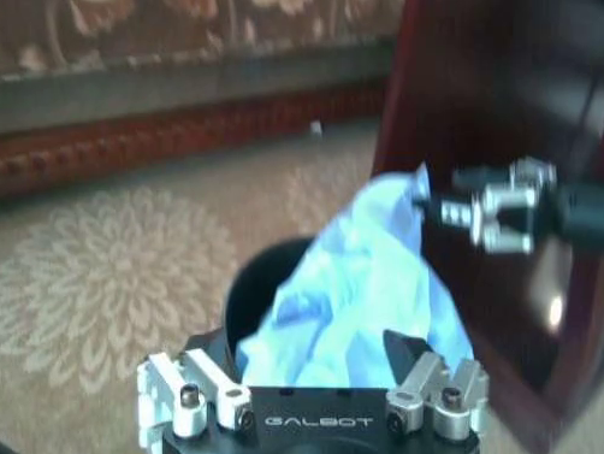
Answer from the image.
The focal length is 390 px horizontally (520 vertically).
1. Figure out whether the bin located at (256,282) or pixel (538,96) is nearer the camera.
bin located at (256,282)
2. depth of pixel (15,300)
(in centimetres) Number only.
66.2
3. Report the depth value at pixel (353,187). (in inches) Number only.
43.1
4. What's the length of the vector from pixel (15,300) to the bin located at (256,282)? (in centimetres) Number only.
51.0
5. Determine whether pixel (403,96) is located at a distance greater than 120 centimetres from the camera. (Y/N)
N
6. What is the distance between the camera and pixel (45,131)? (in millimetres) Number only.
728
